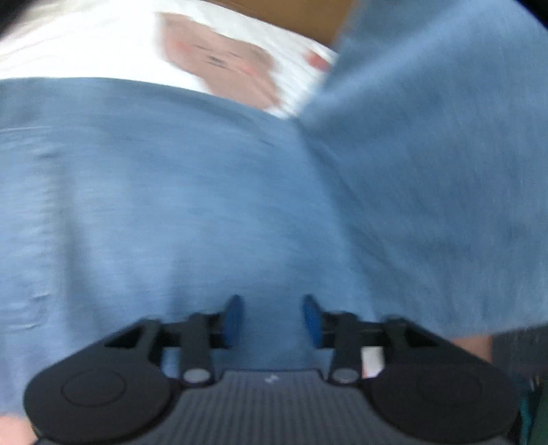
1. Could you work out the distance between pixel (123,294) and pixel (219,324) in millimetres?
69 mm
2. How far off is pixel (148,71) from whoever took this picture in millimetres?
197 mm
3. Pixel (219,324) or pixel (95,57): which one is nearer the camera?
pixel (219,324)
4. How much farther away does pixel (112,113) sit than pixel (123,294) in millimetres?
23 mm
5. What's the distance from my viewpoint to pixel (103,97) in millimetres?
138 mm
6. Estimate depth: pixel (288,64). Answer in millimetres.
333 mm
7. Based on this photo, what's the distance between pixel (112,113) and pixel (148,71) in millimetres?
99 mm
